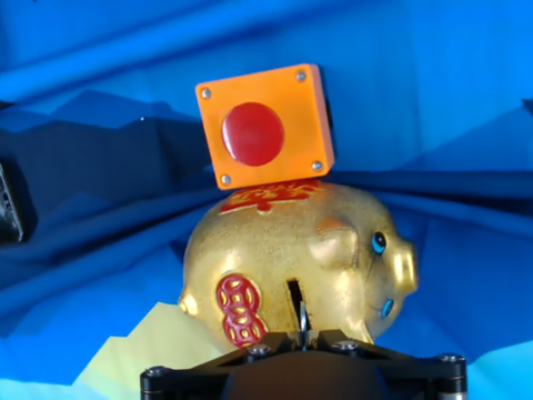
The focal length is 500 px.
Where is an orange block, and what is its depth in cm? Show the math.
Location: (263, 107)
Opposite edges: (256, 73), (275, 182)
Size in pixels = √((275 − 256)² + (182 − 73)²) = 111 px
Real size ≈ 7.1 cm
Distance = focal length × real size / size in pixels = 500 × 7.1 / 111 = 32.0 cm
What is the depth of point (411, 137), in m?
0.380
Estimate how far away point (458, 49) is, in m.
0.357
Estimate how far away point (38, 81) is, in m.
0.391
